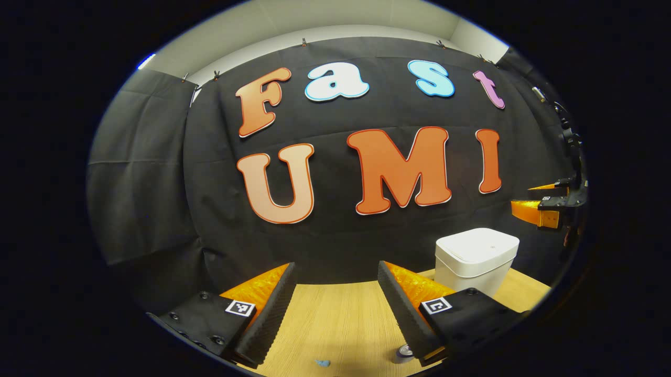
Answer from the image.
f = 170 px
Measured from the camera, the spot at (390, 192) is 47.8 cm away.
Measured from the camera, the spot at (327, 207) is 51.0 cm away.
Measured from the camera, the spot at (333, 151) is 49.2 cm away.
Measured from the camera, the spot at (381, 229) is 49.8 cm away.
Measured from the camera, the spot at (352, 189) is 49.5 cm away.
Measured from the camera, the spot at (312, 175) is 50.7 cm away.
